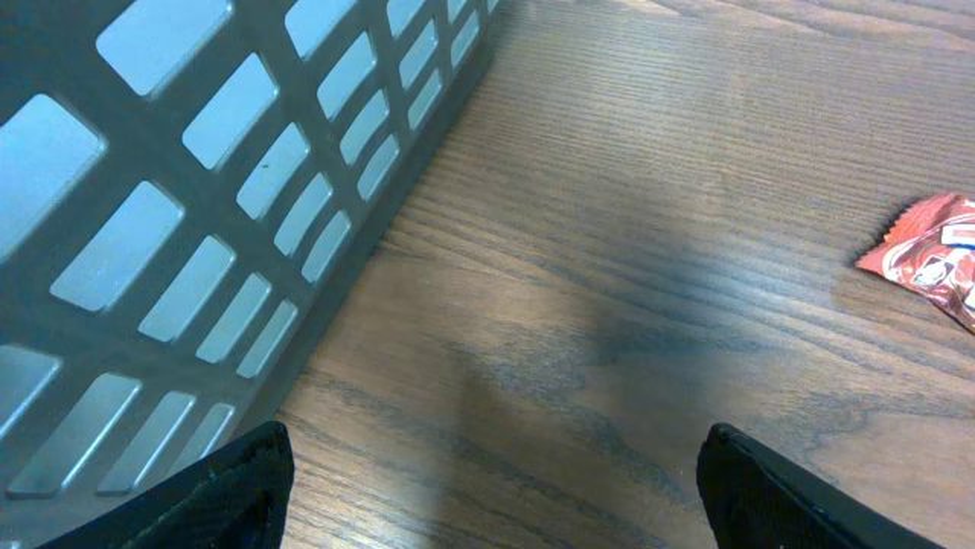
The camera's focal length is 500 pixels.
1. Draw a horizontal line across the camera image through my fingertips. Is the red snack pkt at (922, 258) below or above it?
above
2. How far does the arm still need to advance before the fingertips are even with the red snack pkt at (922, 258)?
106 millimetres
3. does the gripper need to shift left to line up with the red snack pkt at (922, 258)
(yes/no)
no
